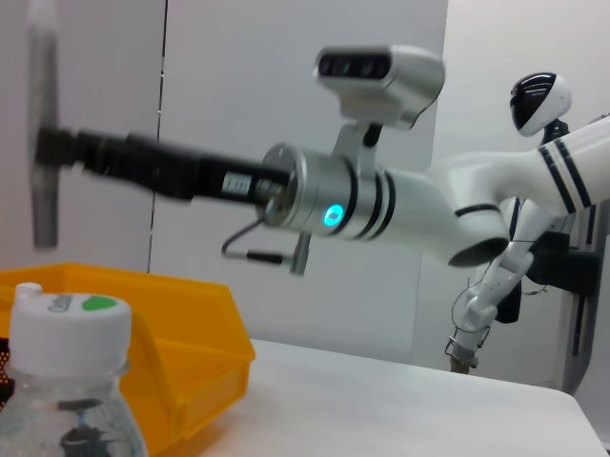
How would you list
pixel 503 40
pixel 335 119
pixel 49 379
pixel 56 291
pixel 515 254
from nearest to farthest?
pixel 49 379 → pixel 56 291 → pixel 335 119 → pixel 515 254 → pixel 503 40

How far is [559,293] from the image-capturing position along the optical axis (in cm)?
245.9

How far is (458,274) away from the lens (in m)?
2.535

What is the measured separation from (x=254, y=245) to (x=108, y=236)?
0.216 m

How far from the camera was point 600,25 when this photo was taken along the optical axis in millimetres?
2366

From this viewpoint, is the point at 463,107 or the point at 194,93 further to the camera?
the point at 463,107

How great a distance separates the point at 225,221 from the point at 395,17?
0.365 metres

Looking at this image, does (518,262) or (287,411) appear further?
(518,262)

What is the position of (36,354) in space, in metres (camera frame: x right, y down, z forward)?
(-0.069, 0.033, 0.154)

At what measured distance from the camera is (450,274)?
2.544 meters

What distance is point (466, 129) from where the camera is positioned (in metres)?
2.494

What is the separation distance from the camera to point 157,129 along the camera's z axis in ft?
2.802

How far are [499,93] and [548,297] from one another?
2.891 ft

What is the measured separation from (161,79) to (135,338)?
1.726 feet

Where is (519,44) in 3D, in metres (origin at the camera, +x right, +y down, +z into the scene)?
(0.917, -0.777, 2.432)

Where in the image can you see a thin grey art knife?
[44, 95]

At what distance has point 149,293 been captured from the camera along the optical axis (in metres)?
0.557

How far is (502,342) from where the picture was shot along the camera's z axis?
2.510 metres
